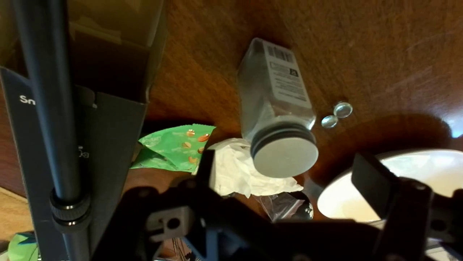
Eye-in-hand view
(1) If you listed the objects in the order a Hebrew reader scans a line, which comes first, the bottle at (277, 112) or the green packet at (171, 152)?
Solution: the bottle
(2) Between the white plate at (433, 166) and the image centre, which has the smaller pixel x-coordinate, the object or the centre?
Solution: the centre
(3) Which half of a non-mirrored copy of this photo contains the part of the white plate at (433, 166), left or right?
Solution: right
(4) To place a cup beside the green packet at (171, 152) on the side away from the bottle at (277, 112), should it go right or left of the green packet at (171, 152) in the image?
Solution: left
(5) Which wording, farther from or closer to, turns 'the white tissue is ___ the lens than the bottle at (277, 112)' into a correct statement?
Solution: farther from
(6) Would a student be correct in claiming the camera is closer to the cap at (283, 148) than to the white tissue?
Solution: yes
